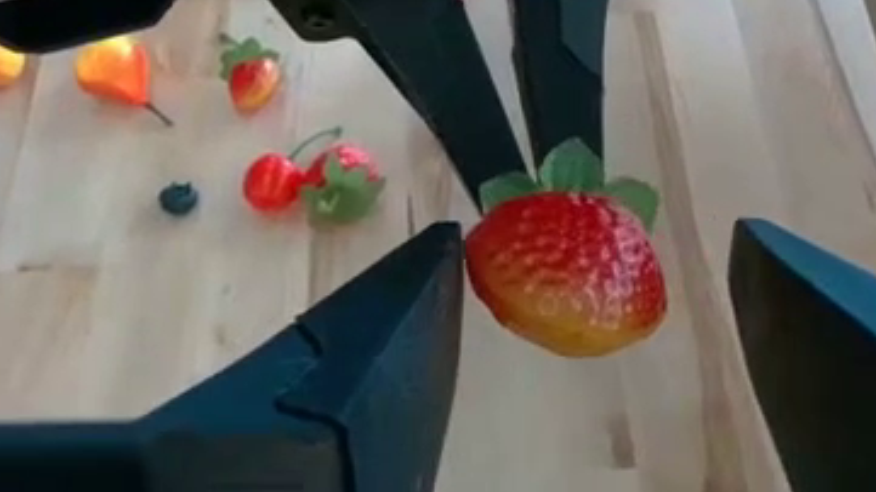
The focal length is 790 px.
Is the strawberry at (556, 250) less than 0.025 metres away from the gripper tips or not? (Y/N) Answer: Y.
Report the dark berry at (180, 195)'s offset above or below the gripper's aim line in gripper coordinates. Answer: Down: 0.090 metres.
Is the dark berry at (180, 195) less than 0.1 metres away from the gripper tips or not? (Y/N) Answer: N.
